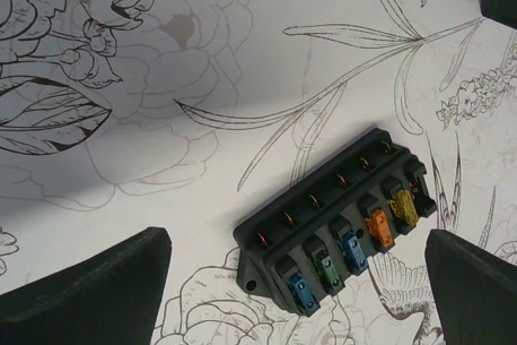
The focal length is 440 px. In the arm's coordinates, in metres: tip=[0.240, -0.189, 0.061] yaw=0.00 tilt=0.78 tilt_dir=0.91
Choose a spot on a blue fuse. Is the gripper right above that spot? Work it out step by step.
Blue fuse: pixel (350, 244)
Spot straight below the gripper: (221, 193)
Error right in the image ≈ 0.046 m
Error up in the image ≈ -0.023 m
Image right, in the arm's axes = (cos(yaw), sin(yaw)) = (cos(0.00), sin(0.00)) = (1.000, 0.000)
Image up, in the arm's axes = (-sin(yaw), cos(yaw)) = (0.000, 1.000)
Move = error right * image right + error up * image up = 0.046 * (1.000, 0.000) + (-0.023) * (0.000, 1.000) = (0.046, -0.023) m
Target = tip + move = (0.240, -0.189) + (0.046, -0.023) = (0.286, -0.212) m
Length of the move = sqrt(0.046^2 + (-0.023)^2) = 0.051 m
Lined up (within 0.02 m)? 0.051 >= 0.02, so no
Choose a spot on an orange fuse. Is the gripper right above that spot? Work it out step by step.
Orange fuse: pixel (377, 226)
Spot straight below the gripper: (221, 193)
Error right in the image ≈ 0.061 m
Error up in the image ≈ -0.017 m
Image right, in the arm's axes = (cos(yaw), sin(yaw)) = (cos(0.00), sin(0.00)) = (1.000, 0.000)
Image up, in the arm's axes = (-sin(yaw), cos(yaw)) = (0.000, 1.000)
Move = error right * image right + error up * image up = 0.061 * (1.000, 0.000) + (-0.017) * (0.000, 1.000) = (0.061, -0.017) m
Target = tip + move = (0.240, -0.189) + (0.061, -0.017) = (0.301, -0.206) m
Length of the move = sqrt(0.061^2 + (-0.017)^2) = 0.063 m
Lined up (within 0.02 m)? 0.063 >= 0.02, so no
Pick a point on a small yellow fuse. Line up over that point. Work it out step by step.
Small yellow fuse: pixel (403, 207)
Spot straight below the gripper: (221, 193)
Error right in the image ≈ 0.076 m
Error up in the image ≈ -0.010 m
Image right, in the arm's axes = (cos(yaw), sin(yaw)) = (cos(0.00), sin(0.00)) = (1.000, 0.000)
Image up, in the arm's axes = (-sin(yaw), cos(yaw)) = (0.000, 1.000)
Move = error right * image right + error up * image up = 0.076 * (1.000, 0.000) + (-0.010) * (0.000, 1.000) = (0.076, -0.010) m
Target = tip + move = (0.240, -0.189) + (0.076, -0.010) = (0.316, -0.199) m
Length of the move = sqrt(0.076^2 + (-0.010)^2) = 0.077 m
Lined up before the move (within 0.02 m)? 0.077 >= 0.02, so no
